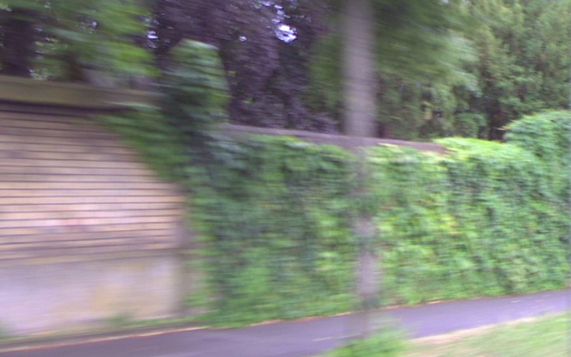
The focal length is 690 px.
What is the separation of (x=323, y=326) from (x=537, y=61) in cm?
1781

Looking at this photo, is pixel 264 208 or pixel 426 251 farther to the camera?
pixel 426 251

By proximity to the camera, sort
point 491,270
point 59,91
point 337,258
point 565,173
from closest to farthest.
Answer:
point 59,91 → point 337,258 → point 491,270 → point 565,173

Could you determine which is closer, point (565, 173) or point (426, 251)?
point (426, 251)

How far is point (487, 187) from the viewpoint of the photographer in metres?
12.9

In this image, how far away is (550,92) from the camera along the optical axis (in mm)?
24021

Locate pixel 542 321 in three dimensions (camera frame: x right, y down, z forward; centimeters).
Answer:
(321, 173, 875)

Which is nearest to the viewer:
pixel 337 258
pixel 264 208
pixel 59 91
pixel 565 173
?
pixel 59 91

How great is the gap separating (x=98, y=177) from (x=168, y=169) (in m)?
0.92

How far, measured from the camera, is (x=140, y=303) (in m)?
7.96

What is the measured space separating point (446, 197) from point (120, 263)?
6347 mm

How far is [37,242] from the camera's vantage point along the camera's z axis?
7157 millimetres

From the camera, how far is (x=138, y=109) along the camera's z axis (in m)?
8.01

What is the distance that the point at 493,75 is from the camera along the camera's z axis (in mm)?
24504

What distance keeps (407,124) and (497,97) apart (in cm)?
764

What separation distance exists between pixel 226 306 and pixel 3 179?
9.71ft

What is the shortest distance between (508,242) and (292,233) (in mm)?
5374

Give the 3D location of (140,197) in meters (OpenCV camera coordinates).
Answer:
(-1.74, 0.23, 8.10)

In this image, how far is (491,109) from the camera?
25.5 meters

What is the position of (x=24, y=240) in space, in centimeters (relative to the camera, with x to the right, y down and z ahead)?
(-276, 63, 708)

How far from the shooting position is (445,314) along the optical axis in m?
9.82

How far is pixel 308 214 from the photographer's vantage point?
9647 millimetres

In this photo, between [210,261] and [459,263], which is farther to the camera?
[459,263]
